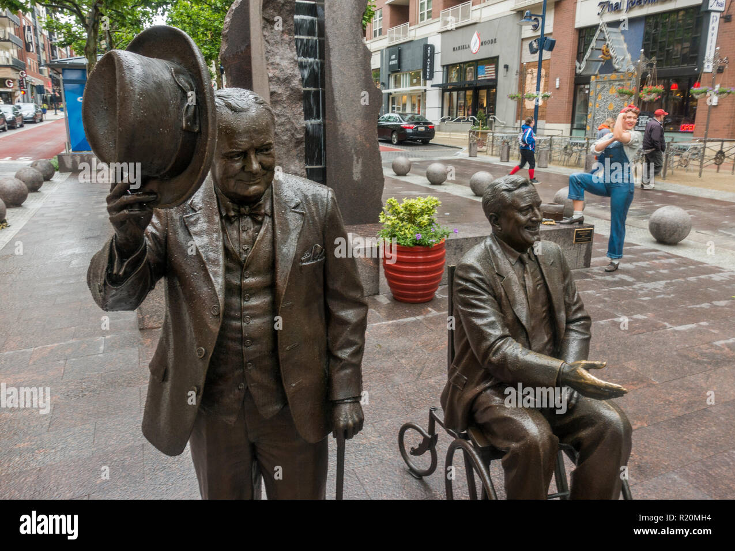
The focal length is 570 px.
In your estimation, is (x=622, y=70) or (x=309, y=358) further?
(x=622, y=70)

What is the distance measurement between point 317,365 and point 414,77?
4664 cm

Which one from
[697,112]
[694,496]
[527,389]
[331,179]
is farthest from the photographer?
[697,112]

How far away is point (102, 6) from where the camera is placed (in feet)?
56.3

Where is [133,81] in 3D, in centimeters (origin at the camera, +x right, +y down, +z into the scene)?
(-63, -52, 154)

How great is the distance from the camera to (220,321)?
2150mm

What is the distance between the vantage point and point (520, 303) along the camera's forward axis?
2962mm

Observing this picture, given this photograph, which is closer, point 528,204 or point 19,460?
point 528,204

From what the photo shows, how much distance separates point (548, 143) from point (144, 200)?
79.8ft

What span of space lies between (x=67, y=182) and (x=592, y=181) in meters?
15.5

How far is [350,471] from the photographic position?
3843 mm

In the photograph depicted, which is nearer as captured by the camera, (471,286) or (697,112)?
(471,286)

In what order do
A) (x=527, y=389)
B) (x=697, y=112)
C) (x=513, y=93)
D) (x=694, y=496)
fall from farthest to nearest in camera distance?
(x=513, y=93)
(x=697, y=112)
(x=694, y=496)
(x=527, y=389)

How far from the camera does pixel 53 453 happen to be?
404cm

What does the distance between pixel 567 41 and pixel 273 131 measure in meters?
31.8

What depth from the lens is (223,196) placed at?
2283 millimetres

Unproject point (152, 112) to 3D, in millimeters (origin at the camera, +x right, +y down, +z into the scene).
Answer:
(-592, -450, 1577)

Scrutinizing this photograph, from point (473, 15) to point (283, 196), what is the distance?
39199 millimetres

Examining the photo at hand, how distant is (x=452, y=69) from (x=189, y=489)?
4107 cm

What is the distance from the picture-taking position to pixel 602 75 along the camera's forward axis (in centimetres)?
2790

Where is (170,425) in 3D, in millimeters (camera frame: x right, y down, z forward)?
(-802, 608, 2329)

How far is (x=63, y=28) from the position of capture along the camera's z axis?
23753mm
